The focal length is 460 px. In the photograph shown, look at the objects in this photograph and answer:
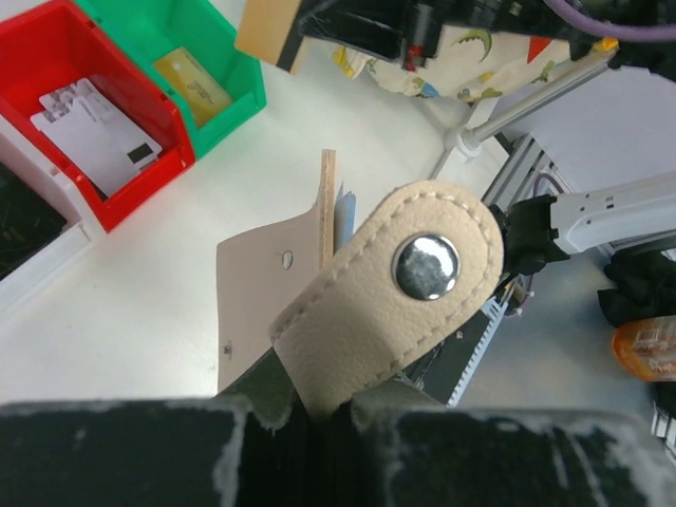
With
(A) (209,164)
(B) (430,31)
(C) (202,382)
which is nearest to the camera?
(B) (430,31)

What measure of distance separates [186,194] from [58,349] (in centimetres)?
19.5

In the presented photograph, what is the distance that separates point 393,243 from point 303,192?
0.51 metres

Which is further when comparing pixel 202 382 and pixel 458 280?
pixel 202 382

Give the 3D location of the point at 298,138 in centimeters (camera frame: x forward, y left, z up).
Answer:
(58.8, 5.1, 14.8)

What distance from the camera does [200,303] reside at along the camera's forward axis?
47.2cm

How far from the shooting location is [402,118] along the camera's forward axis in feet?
2.28

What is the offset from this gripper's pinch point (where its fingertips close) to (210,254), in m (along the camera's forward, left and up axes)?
(0.342, 0.133, 0.019)

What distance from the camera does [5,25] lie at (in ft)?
1.23

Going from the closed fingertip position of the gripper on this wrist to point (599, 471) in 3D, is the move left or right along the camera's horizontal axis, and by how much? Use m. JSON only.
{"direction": "right", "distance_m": 0.022}

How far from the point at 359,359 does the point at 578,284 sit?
2.757 ft

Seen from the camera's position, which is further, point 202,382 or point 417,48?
point 202,382

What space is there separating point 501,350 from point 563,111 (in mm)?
435

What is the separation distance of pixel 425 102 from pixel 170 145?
1.404ft

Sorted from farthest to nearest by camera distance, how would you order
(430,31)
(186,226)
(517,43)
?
(517,43) > (186,226) > (430,31)

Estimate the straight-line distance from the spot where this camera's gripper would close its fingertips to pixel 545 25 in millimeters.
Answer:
256

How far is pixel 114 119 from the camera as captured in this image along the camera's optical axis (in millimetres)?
458

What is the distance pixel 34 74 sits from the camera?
0.43 m

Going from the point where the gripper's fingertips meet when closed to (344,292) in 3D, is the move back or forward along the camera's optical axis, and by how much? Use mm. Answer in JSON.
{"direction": "back", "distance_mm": 73}

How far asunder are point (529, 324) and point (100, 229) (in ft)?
2.01

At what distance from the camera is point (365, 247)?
0.243 feet

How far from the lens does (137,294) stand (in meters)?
0.44

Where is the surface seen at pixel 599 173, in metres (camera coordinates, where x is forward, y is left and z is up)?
(0.840, -0.479, 0.146)

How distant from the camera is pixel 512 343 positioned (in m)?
0.69

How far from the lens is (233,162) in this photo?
20.98 inches

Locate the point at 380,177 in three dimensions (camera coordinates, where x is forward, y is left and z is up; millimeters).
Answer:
(641, -59, 106)

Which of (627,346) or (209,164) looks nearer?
(209,164)
